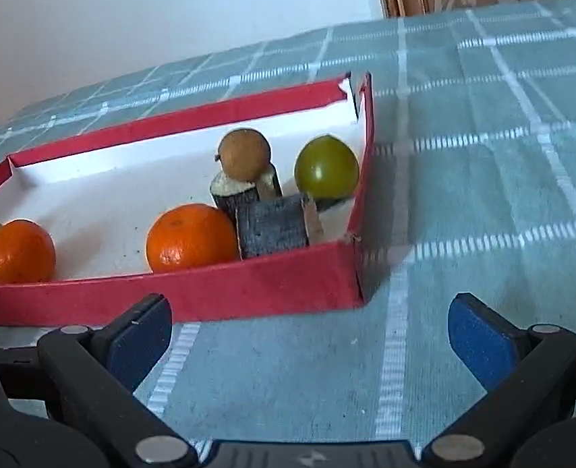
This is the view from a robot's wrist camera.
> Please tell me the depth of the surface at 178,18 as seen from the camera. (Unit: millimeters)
877 millimeters.
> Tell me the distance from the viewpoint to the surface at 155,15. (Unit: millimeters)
871 millimeters.
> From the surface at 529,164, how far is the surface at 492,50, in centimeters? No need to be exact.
22 centimeters.
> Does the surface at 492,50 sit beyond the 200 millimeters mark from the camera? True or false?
True.
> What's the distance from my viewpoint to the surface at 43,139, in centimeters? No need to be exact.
56 centimeters.
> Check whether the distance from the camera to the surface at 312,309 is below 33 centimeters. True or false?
True.
